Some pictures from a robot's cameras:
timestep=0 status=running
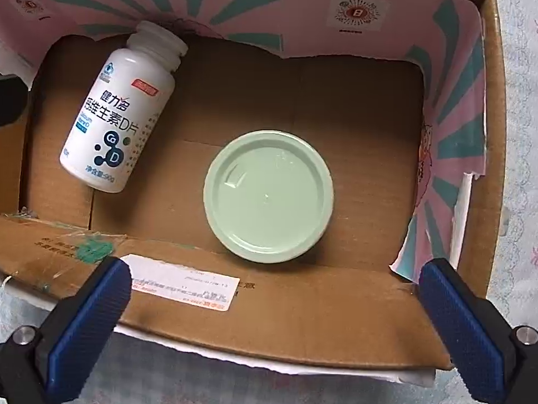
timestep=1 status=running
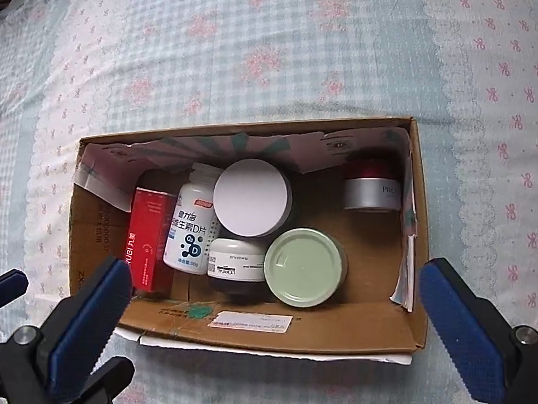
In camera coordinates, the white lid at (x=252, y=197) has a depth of 29.2 centimetres.
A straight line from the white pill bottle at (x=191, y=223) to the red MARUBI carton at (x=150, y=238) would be 5.3 centimetres long.
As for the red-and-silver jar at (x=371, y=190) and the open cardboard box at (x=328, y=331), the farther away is the red-and-silver jar.
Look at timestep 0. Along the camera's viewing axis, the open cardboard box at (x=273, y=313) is 13.9 centimetres out.
